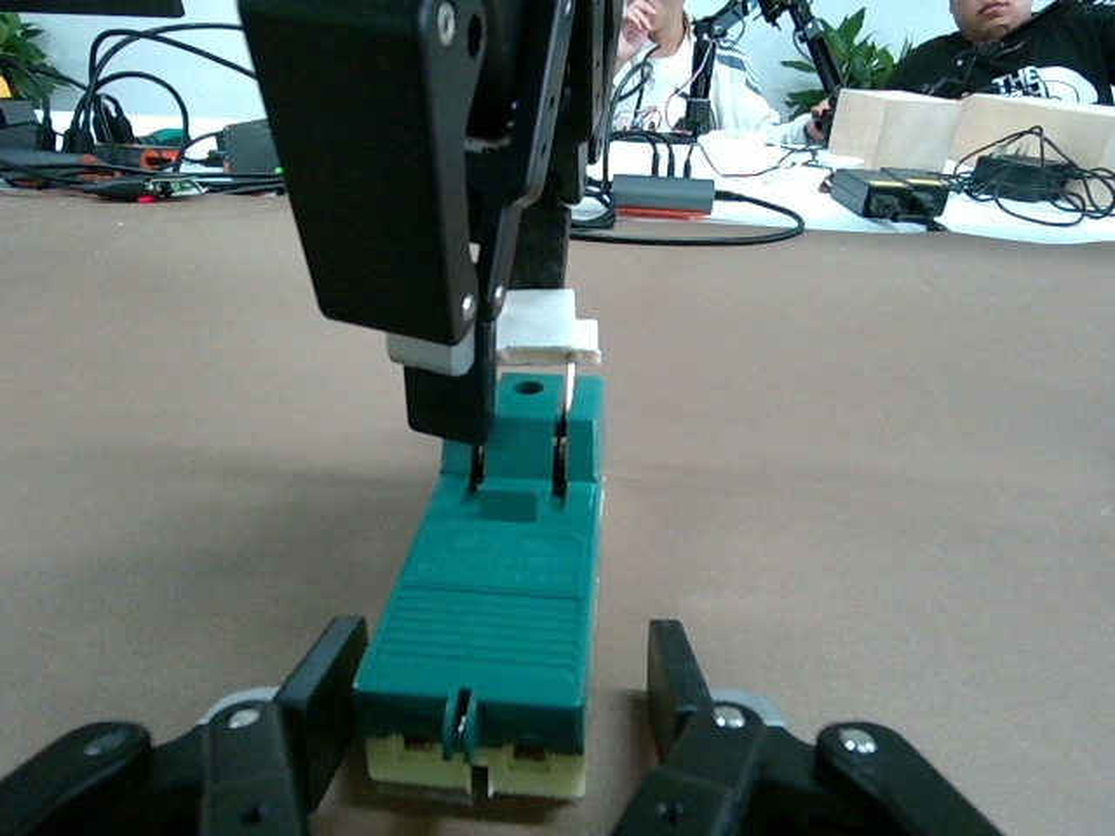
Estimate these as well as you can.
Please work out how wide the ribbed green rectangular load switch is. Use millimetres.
43
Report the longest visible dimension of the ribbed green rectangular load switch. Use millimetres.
81
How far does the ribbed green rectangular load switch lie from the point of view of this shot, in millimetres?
124
